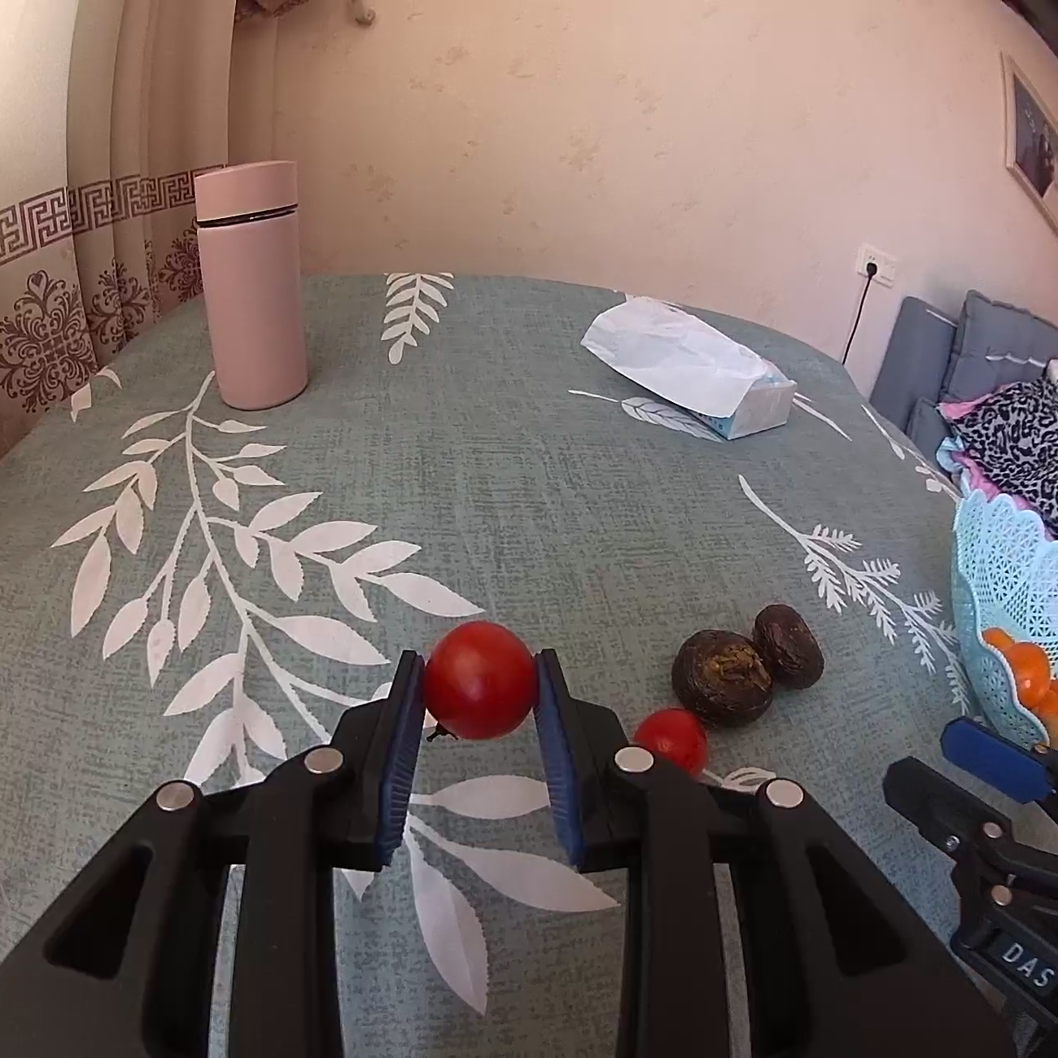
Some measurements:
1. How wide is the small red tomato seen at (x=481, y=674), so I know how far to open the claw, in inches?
1.0 in
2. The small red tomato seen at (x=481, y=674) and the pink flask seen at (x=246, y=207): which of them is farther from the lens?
the pink flask
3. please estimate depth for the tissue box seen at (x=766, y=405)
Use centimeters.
31.0 cm
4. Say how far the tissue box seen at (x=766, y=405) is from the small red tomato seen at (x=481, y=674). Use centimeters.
31.6 cm
